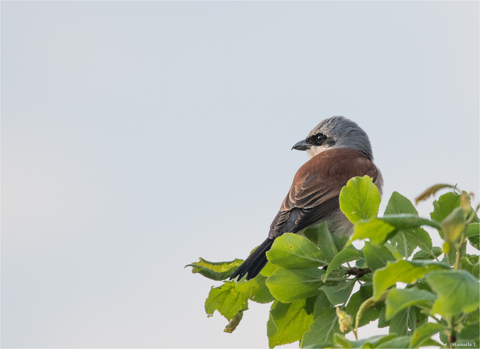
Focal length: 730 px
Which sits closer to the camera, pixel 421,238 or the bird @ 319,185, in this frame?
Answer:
pixel 421,238
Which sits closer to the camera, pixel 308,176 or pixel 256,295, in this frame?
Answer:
pixel 256,295
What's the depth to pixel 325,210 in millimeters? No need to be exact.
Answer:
575 millimeters
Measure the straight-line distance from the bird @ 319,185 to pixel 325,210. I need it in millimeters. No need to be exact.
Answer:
31 millimeters
